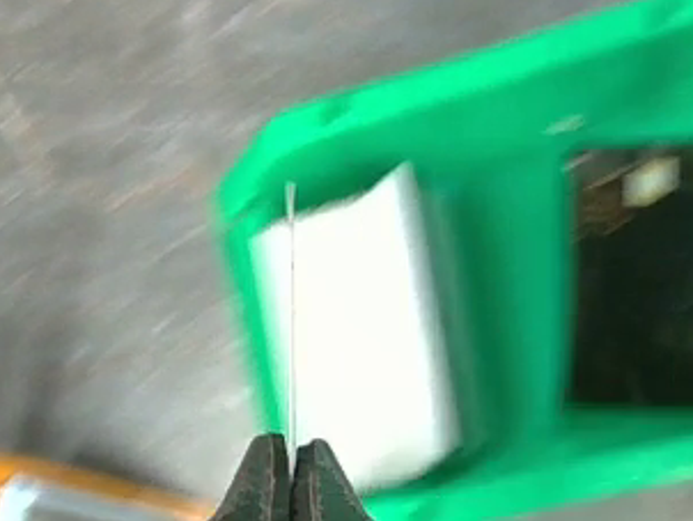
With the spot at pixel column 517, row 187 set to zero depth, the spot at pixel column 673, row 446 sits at -9.7cm.
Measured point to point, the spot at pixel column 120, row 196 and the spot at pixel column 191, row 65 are 5.7cm apart.
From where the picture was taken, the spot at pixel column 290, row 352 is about 27.0cm away.
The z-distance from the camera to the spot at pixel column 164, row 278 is 34.4cm.
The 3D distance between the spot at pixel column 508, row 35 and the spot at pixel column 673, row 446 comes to 16.5cm.
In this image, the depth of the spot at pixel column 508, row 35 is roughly 32.5cm.
